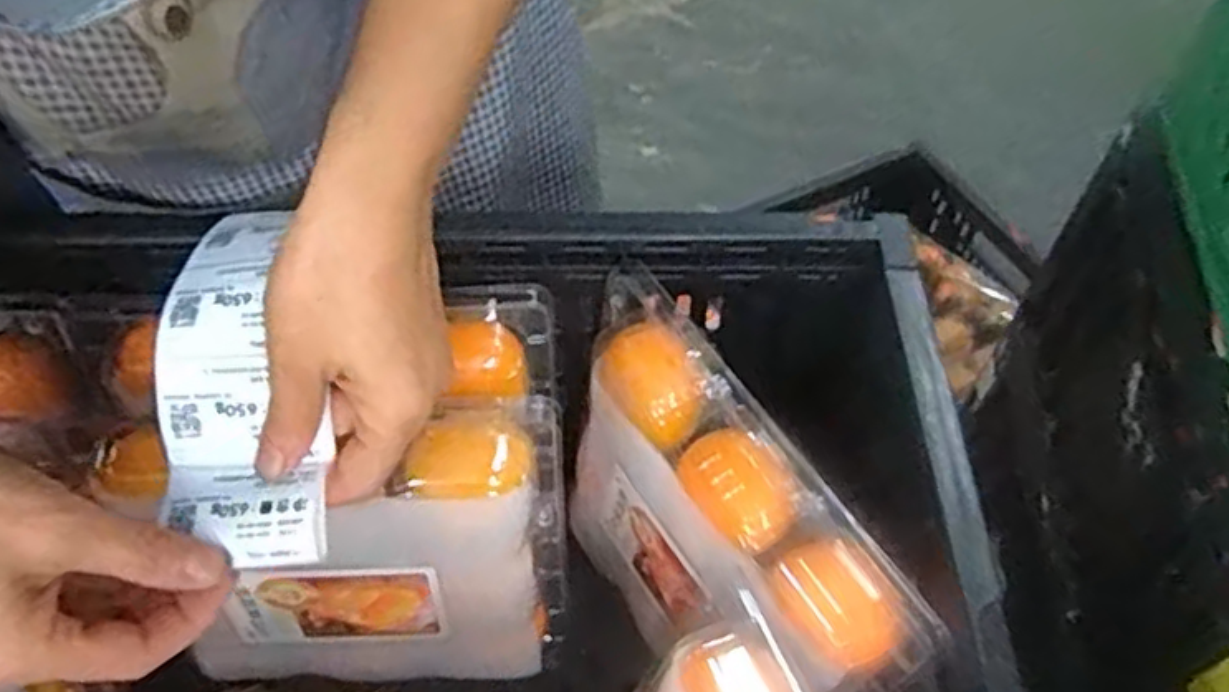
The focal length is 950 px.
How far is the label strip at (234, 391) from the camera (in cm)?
35.8
